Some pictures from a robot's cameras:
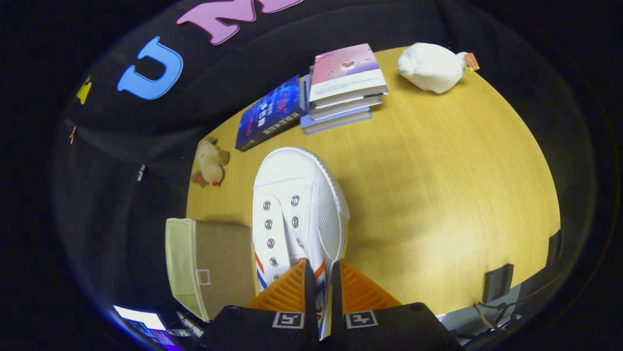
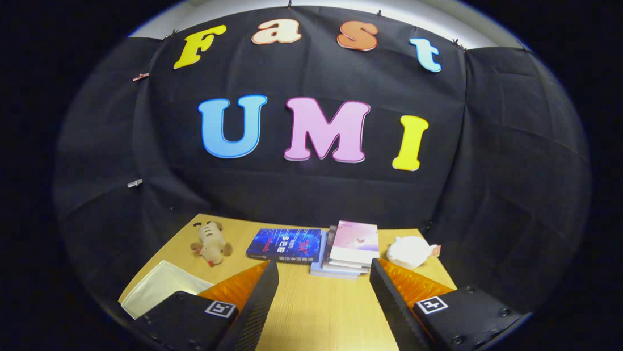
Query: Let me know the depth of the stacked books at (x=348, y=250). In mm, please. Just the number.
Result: 544
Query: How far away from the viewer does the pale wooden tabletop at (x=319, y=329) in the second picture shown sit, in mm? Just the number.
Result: 313
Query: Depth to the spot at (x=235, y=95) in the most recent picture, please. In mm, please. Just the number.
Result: 719
